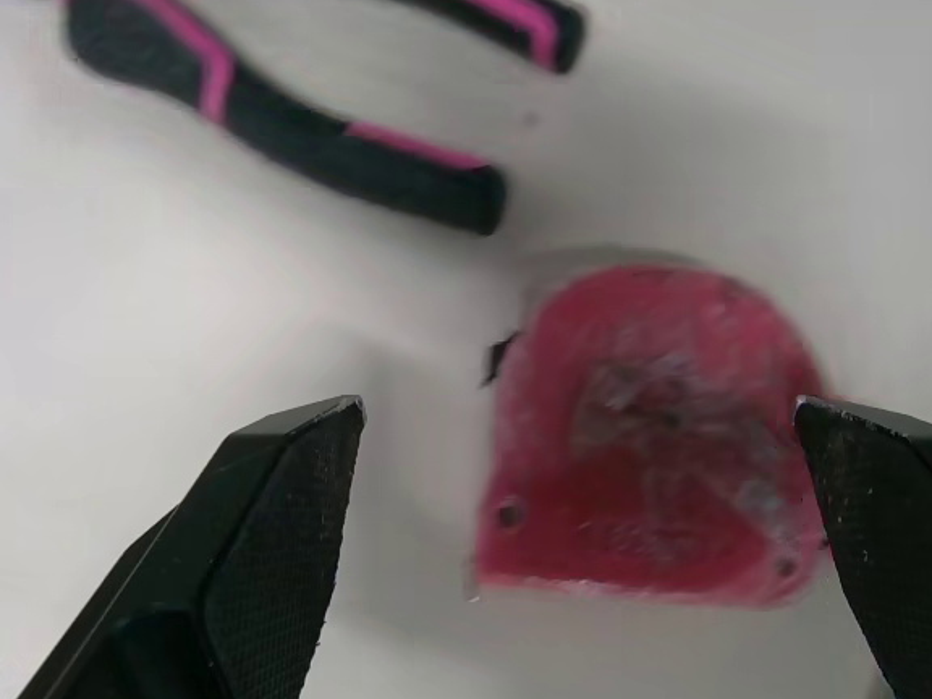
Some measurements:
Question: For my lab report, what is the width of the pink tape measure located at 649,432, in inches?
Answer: Looks like 1.9in.

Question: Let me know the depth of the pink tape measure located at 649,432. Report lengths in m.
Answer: It's about 0.099m away.

